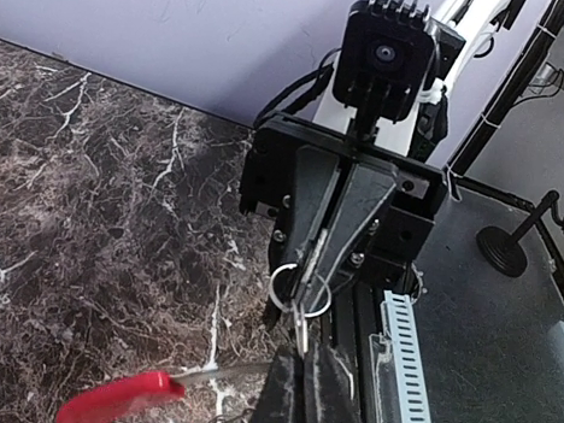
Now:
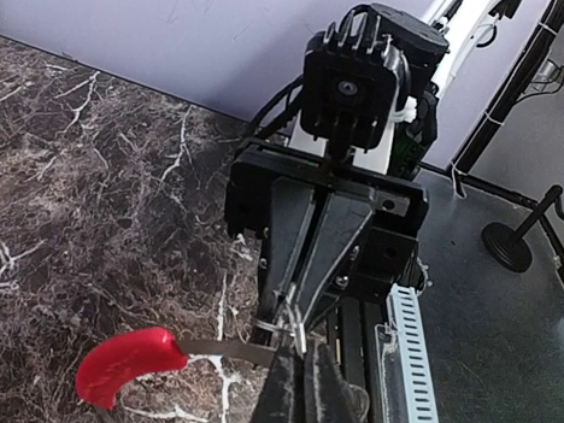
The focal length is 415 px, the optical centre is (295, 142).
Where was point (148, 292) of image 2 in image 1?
[141, 304]
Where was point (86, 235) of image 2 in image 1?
[77, 246]
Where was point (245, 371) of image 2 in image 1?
[239, 385]
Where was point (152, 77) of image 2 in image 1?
[144, 78]
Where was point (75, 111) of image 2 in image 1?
[65, 115]
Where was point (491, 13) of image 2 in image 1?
[492, 22]
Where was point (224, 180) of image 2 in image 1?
[218, 183]
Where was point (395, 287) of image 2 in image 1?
[391, 294]
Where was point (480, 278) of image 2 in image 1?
[475, 284]
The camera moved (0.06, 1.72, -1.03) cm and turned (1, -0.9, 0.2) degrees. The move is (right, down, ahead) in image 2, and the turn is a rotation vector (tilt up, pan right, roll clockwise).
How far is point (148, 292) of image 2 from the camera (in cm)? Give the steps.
Same point in image 1: (141, 304)
Lens distortion: too large to triangulate
Depth ≈ 36.9 cm
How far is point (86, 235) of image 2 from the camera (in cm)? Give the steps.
Same point in image 1: (77, 246)
Lens distortion: too large to triangulate
Depth ≈ 38.8 cm
